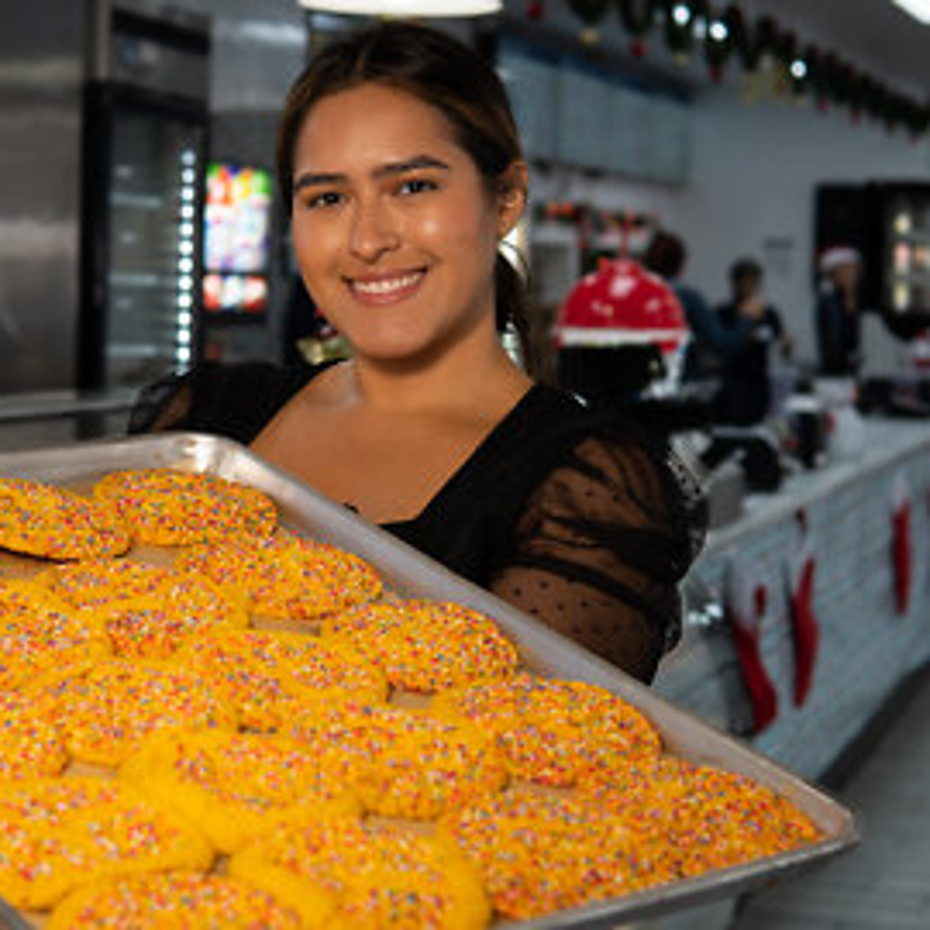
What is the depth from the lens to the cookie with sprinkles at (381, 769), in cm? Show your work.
Edge pixels: (281, 732), (503, 759)
Physical span parallel to the image plane ≈ 16.0 cm
Apparent span = √((503 - 281)² + (759 - 732)²) = 224 px
Focal length ≈ 1870 px
Depth = focal length · physical span / apparent span = 1870 · 16.0 / 224 = 133.6 cm
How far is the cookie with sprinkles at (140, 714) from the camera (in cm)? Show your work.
Edge pixels: (64, 747), (224, 697)
Physical span parallel to the image plane ≈ 12.4 cm
Apparent span = √((224 - 64)² + (747 - 697)²) = 168 px
Depth = focal length · physical span / apparent span = 1870 · 12.4 / 168 = 138.0 cm
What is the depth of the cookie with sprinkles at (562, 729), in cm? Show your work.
Edge pixels: (436, 708), (662, 742)
Physical span parallel to the image plane ≈ 17.0 cm
Apparent span = √((662 - 436)² + (742 - 708)²) = 229 px
Depth = focal length · physical span / apparent span = 1870 · 17.0 / 229 = 138.8 cm
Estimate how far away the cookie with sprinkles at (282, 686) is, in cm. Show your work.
Edge pixels: (182, 665), (373, 665)
Physical span parallel to the image plane ≈ 15.0 cm
Apparent span = 373 - 182 = 191 px
Depth = focal length · physical span / apparent span = 1870 · 15.0 / 191 = 146.9 cm
